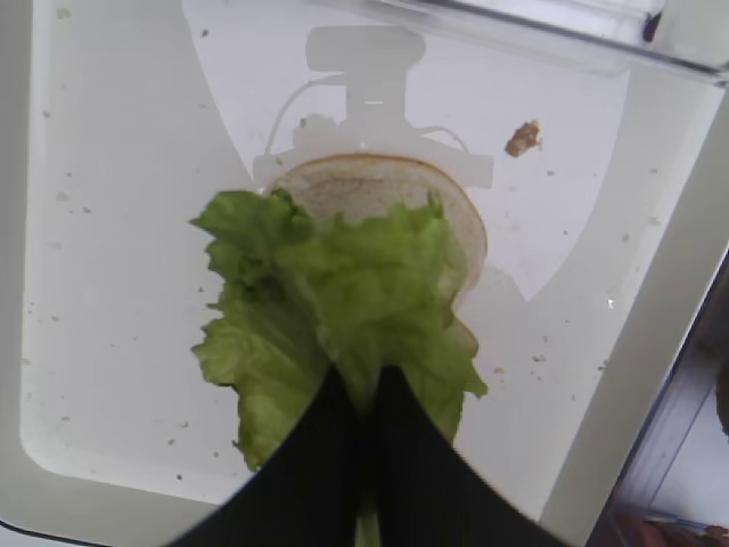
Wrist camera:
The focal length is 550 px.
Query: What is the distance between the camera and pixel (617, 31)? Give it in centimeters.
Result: 18.6
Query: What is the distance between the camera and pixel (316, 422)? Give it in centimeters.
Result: 9.2
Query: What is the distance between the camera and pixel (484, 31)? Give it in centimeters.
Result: 18.7
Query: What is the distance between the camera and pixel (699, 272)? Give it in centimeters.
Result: 20.5
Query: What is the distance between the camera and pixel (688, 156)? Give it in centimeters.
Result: 20.1
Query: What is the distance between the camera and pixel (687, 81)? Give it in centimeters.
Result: 19.2
